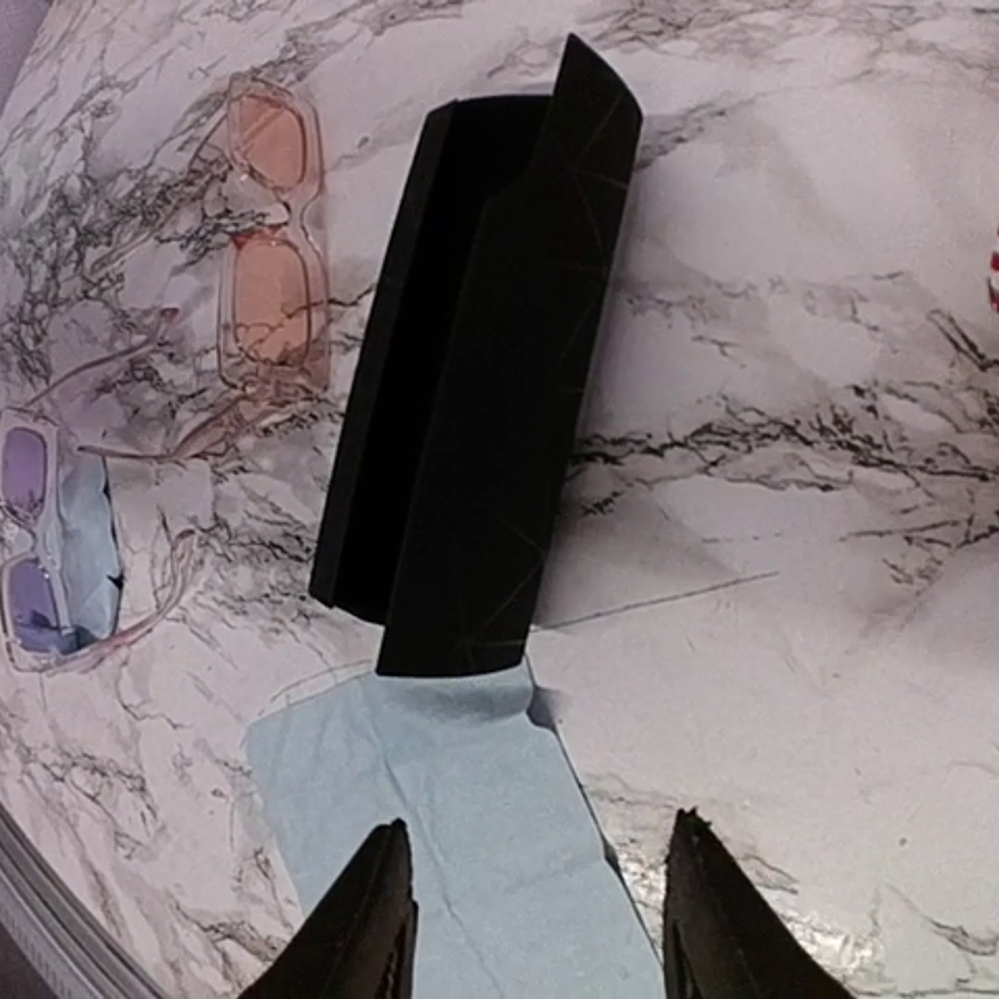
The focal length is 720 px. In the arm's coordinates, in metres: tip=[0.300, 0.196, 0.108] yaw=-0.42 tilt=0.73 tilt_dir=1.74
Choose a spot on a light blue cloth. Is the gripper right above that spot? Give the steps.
Light blue cloth: pixel (527, 914)
Where the gripper would land: (702, 730)
Gap right in the image ≈ -0.055 m
Gap up in the image ≈ -0.064 m
Image right, in the arm's axes = (cos(yaw), sin(yaw)) = (cos(-0.42), sin(-0.42)) = (0.913, -0.408)
Image up, in the arm's axes = (-sin(yaw), cos(yaw)) = (0.408, 0.913)
Move = gap right × image right + gap up × image up = -0.055 × (0.913, -0.408) + (-0.064) × (0.408, 0.913) = (-0.076, -0.036) m
New position = tip + move = (0.300, 0.196) + (-0.076, -0.036) = (0.224, 0.160) m
Distance to move = √((-0.076)² + (-0.036)²) = 0.084 m
Lined up (within 0.02 m)? 0.084 ≥ 0.02, so no
